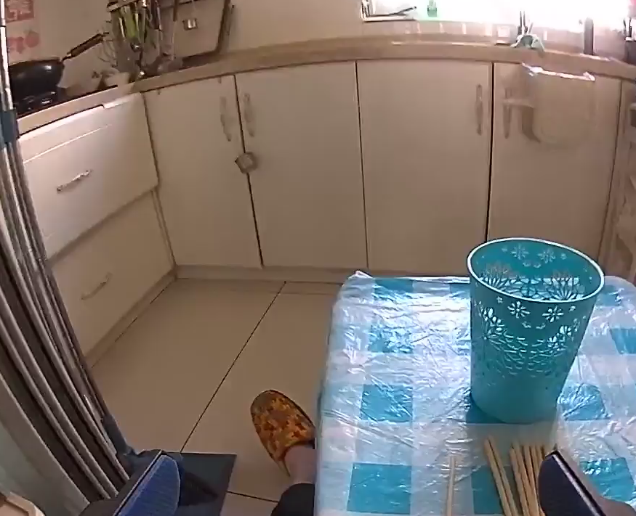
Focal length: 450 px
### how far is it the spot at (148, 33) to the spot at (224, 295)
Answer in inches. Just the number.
45.8

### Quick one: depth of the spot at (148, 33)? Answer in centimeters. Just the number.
162.9

